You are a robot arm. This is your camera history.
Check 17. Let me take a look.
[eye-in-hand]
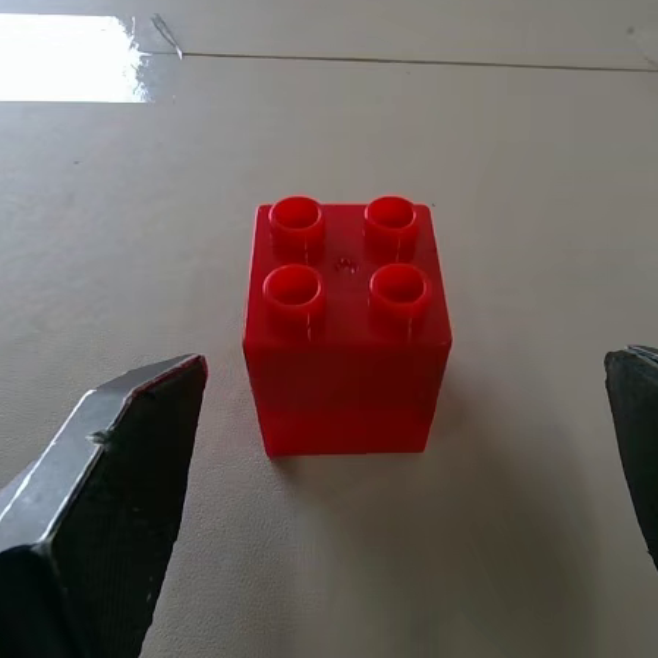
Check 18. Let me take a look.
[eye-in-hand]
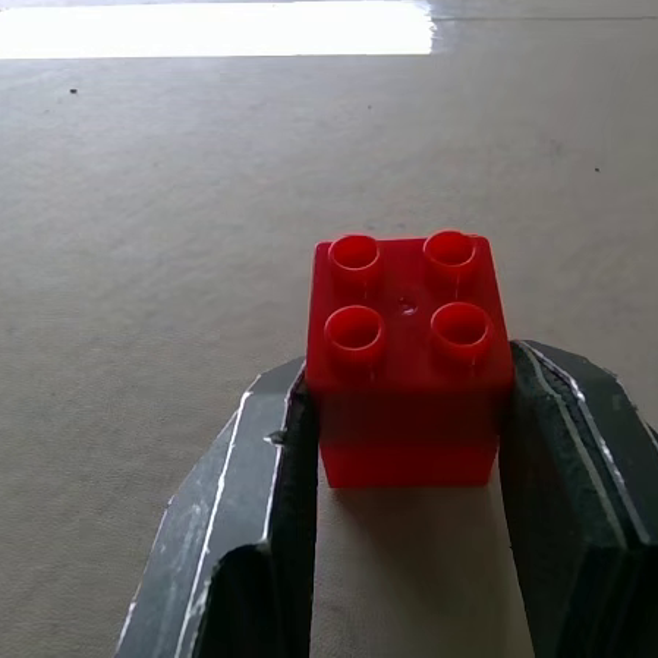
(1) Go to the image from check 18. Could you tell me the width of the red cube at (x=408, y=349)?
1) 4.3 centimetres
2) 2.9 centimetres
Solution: 2) 2.9 centimetres
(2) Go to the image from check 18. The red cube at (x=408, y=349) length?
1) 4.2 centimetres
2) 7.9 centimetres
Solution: 1) 4.2 centimetres
